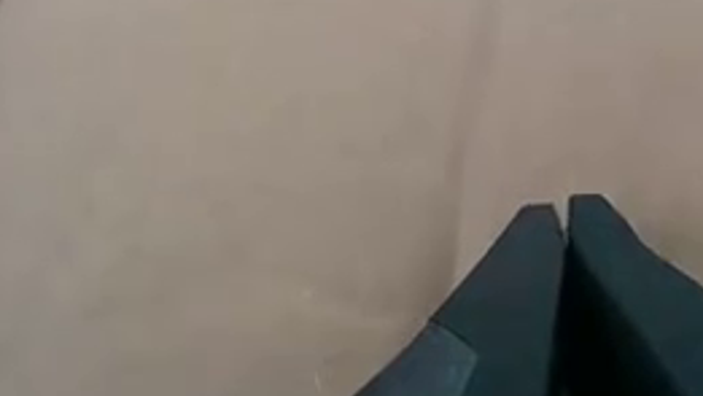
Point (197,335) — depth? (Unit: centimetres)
13.9 centimetres.
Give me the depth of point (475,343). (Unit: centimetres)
7.0 centimetres.
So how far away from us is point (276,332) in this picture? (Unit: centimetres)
13.5 centimetres.
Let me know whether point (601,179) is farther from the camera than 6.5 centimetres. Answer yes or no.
Yes.
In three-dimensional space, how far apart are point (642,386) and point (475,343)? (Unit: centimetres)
1.4 centimetres.
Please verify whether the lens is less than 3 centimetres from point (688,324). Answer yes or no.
No.
